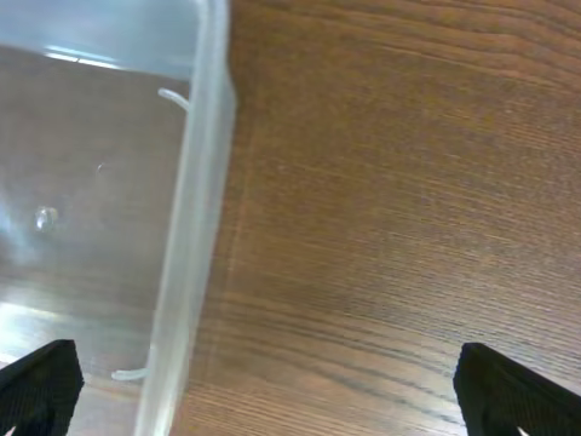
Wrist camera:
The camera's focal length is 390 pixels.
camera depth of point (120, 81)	18.5 cm
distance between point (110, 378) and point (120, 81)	15.1 cm
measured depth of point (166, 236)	19.2 cm
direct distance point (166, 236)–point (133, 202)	2.3 cm
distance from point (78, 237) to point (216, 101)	9.8 cm
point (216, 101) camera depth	18.6 cm
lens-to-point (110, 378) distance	19.8 cm
